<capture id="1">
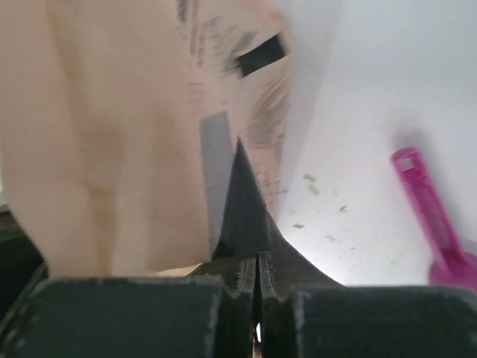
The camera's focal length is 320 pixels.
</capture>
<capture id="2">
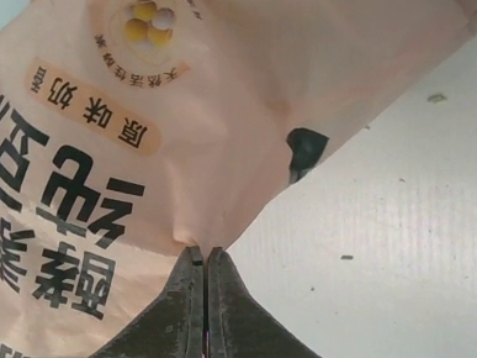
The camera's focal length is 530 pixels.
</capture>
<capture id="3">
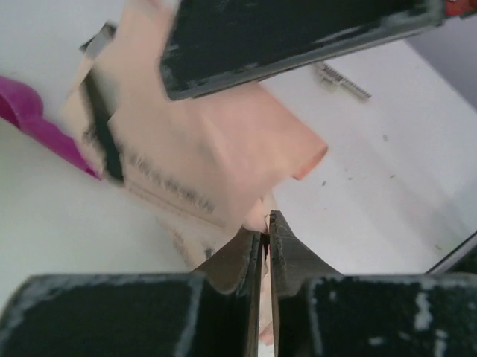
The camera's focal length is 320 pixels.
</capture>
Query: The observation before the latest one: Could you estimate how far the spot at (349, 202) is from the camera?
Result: about 28.0 cm
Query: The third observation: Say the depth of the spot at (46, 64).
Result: about 49.4 cm
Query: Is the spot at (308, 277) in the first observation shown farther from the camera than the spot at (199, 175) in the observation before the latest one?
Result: no
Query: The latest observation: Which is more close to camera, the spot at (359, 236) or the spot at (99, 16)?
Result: the spot at (359, 236)
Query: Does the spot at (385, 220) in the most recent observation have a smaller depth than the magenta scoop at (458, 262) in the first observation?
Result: no
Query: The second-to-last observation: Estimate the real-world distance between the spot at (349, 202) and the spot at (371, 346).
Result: about 8.2 cm
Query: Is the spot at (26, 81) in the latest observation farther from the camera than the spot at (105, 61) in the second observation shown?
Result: yes
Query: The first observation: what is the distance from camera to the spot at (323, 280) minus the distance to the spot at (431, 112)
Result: about -20.4 cm
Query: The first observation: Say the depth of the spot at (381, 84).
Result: about 28.3 cm
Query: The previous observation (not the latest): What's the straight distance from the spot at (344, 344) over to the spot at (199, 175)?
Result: about 20.6 cm
